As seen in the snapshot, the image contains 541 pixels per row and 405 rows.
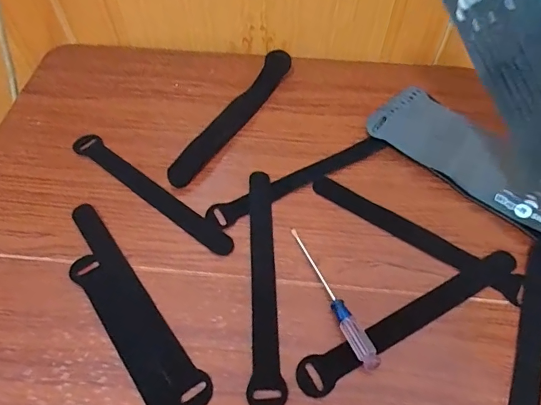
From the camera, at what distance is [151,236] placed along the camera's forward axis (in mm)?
349

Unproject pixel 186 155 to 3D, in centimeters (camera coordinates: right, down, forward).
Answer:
(-7.9, -4.5, 38.7)

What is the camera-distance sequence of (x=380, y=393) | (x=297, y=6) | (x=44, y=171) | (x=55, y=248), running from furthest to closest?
1. (x=297, y=6)
2. (x=44, y=171)
3. (x=55, y=248)
4. (x=380, y=393)

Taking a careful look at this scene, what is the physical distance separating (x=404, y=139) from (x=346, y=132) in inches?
2.27

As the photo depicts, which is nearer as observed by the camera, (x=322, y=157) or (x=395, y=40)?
(x=322, y=157)

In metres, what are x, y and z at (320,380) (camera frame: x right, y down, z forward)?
(0.035, 0.124, 0.285)

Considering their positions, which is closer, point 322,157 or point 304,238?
point 304,238

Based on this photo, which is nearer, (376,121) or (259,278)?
(259,278)

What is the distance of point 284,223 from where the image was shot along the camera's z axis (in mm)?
355

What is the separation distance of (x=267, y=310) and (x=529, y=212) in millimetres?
238

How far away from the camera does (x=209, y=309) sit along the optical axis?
31.4cm

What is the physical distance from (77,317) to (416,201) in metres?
0.300

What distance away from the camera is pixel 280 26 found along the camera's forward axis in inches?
19.38

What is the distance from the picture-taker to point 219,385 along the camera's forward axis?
283 mm

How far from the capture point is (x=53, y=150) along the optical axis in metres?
0.401

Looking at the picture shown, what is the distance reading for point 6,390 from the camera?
0.283 metres

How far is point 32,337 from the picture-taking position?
0.305 m

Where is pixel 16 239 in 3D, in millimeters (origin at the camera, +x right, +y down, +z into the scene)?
(-216, 32, 348)

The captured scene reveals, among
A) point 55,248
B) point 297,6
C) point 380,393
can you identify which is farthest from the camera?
point 297,6

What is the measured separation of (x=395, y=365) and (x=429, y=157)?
0.652ft

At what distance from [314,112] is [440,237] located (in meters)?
0.179

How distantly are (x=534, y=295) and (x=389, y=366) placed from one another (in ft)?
0.434

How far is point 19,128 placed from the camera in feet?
1.375
